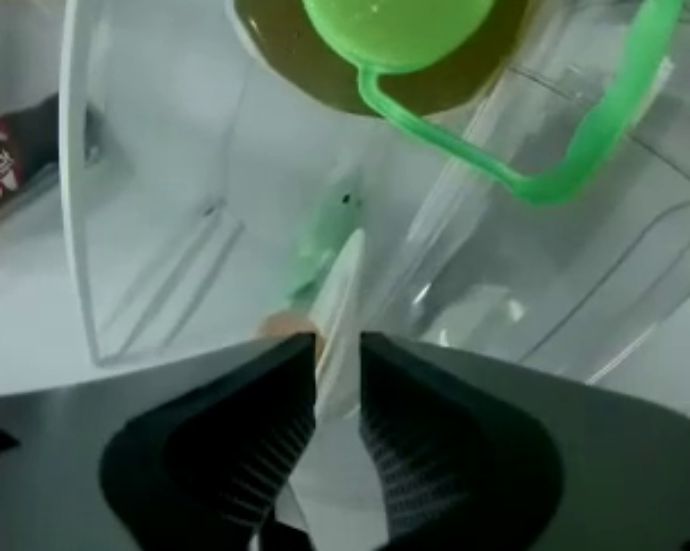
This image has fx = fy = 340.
**Tell me the distance from the viewpoint to point (207, 225). Give it in centimetres.**
45.2 centimeters.

**Say which is nearer to the lens: point (39, 270) or point (262, 139).**
Point (39, 270).

**What's the z-distance of point (175, 55) from the camera, in centimetres?**
33.6 centimeters.

**Quick one: depth of point (57, 41), in centimetres?**
30.7 centimeters.

**Which is closer to where the photo was taken from, point (268, 264) or point (243, 325)?**
Point (243, 325).

**Roughly how far is point (39, 270) from point (243, 325) in the actual scene, in centimetres?**
23.4 centimeters.

